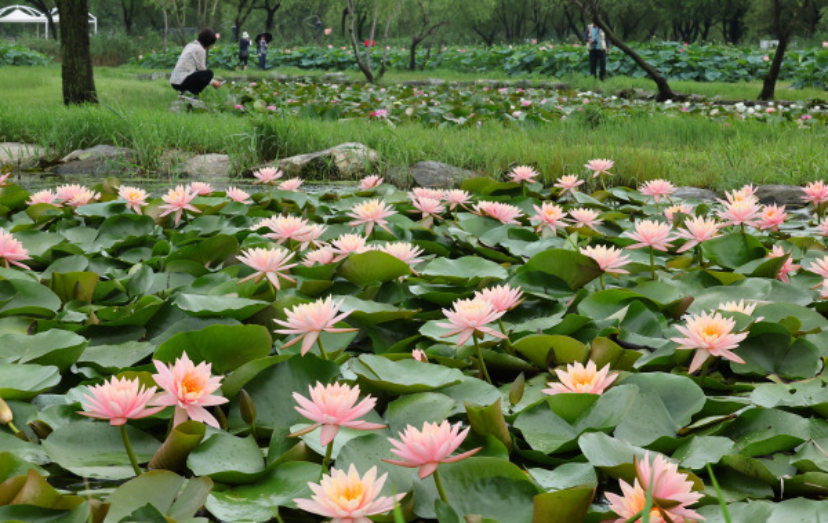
The pink water lily flower at (429, 446) has a depth from the camera of 151 centimetres.
The spot at (417, 446) sits 151 centimetres from the camera.
The spot at (663, 362) sits 172 centimetres from the camera.
